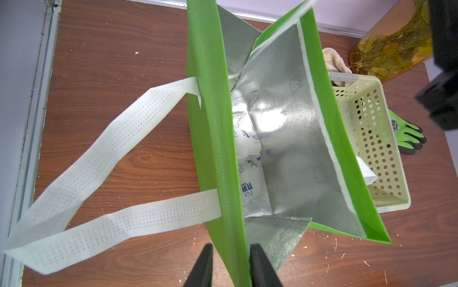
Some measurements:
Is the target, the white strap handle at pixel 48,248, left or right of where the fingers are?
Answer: left
